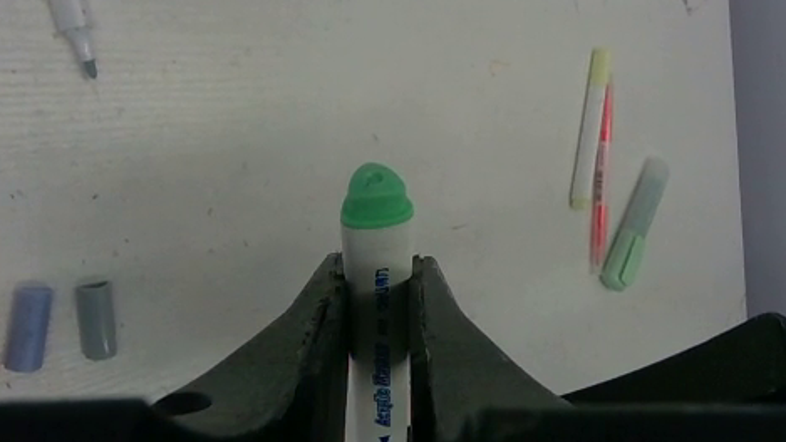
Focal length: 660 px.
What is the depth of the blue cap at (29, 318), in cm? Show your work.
Actual size ≈ 3.3 cm
Endpoints: (22, 370), (35, 282)
Size in pixels = √((35 - 22)² + (370 - 282)²) = 89 px
Depth = focal length × actual size / size in pixels = 660 × 3.3 / 89 = 24.5 cm
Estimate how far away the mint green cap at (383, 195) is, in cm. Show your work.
Actual size ≈ 1.1 cm
Endpoints: (346, 195), (406, 195)
Size in pixels = 406 - 346 = 60 px
Depth = focal length × actual size / size in pixels = 660 × 1.1 / 60 = 12.1 cm
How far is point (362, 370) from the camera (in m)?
0.131
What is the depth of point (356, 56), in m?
0.356
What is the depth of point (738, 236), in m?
0.664
